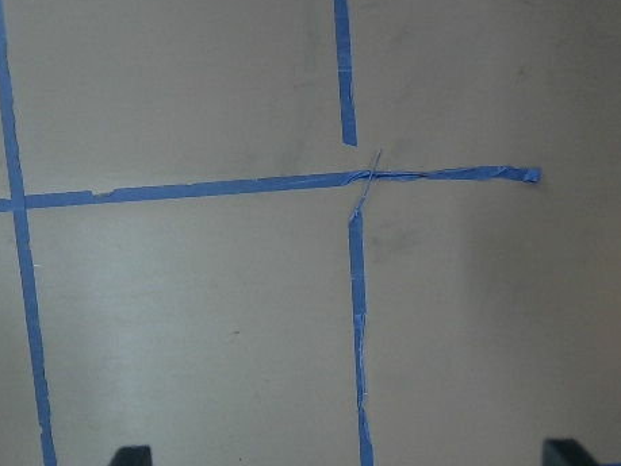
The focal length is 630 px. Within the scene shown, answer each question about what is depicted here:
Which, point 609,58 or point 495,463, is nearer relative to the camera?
point 609,58

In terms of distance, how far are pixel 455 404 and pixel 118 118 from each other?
0.334m

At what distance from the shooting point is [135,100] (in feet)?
1.476

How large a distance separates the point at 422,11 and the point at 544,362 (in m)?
0.278

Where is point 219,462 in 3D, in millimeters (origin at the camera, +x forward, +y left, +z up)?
(493, 71, -181)

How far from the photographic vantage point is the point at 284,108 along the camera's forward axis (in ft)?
1.483

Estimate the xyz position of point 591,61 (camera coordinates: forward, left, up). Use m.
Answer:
(0.449, -0.202, 0.123)

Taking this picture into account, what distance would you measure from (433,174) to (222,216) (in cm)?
15.9

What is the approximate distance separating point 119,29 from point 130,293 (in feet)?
0.637

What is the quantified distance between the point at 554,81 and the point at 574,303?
0.166 meters

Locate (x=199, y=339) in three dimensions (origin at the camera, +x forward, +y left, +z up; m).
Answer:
(0.478, 0.085, -0.082)

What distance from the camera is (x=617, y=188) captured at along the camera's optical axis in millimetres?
463

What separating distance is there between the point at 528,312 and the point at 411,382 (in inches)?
4.06

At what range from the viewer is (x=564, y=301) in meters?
0.475

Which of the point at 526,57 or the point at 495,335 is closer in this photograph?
the point at 526,57

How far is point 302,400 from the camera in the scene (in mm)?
486

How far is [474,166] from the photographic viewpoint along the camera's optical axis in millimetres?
459

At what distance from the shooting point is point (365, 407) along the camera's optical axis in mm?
487

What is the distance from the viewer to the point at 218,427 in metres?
0.488

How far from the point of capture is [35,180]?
18.02 inches
